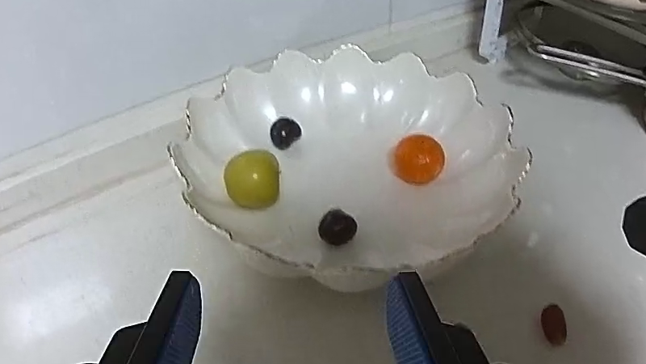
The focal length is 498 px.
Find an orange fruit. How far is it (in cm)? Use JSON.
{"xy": [418, 160], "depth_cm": 41.2}
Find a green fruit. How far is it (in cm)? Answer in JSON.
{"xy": [252, 179], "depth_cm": 38.8}
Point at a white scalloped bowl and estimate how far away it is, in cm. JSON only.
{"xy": [355, 65], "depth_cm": 49.6}
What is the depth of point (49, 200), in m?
0.423
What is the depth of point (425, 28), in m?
0.590
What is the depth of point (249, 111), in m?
0.470
